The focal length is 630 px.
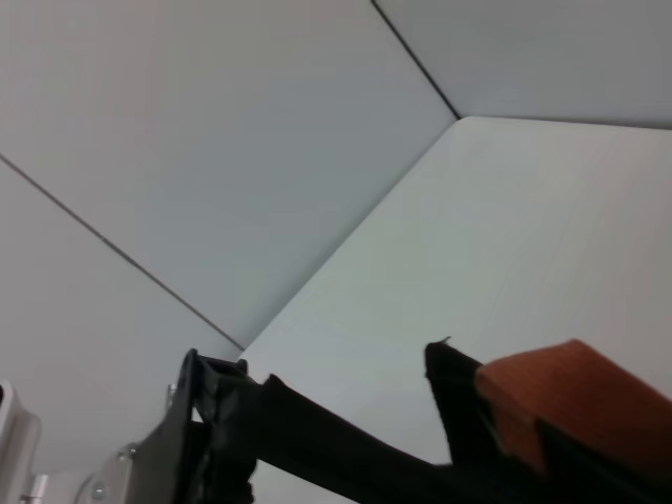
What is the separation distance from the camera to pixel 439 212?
686 mm

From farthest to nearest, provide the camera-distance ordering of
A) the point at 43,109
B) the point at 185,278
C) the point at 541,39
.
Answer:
the point at 185,278 > the point at 43,109 > the point at 541,39

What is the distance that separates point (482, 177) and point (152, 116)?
1.182ft

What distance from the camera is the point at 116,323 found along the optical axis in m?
0.73

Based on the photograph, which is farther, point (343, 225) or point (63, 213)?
point (343, 225)

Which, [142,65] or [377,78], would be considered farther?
[377,78]

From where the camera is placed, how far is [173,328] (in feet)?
2.50

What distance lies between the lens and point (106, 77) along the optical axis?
664 mm

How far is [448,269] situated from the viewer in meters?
0.61

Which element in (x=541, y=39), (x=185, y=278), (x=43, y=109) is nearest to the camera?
(x=541, y=39)

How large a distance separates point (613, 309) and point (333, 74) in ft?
1.46

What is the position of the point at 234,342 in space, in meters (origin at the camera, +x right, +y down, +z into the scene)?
(-0.136, 0.112, 0.797)

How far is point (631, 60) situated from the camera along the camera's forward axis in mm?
515

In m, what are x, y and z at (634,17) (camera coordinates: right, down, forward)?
(0.216, -0.175, 0.475)

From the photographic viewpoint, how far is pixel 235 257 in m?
0.77

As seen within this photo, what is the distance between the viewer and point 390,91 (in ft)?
2.58

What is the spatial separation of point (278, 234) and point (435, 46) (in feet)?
0.94

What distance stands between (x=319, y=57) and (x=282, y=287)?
28.2cm

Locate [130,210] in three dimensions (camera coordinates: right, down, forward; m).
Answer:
(-0.235, -0.048, 0.707)

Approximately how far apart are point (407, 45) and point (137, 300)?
0.44 m

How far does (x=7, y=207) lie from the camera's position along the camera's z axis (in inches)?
25.94

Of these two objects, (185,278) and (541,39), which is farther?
(185,278)

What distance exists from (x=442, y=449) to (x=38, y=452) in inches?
20.16
